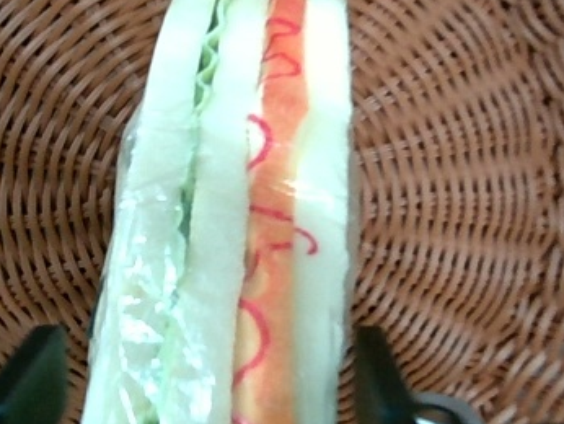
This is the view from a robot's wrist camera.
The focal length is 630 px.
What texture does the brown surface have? Woven, like wicker
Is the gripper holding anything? The gripper doesn't appear to be holding anything; its fingers are open on either side of the sandwich.
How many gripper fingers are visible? Two dark gripper fingers are visible at the bottom edge.
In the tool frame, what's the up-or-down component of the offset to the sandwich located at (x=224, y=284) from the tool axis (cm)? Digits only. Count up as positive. 2.9
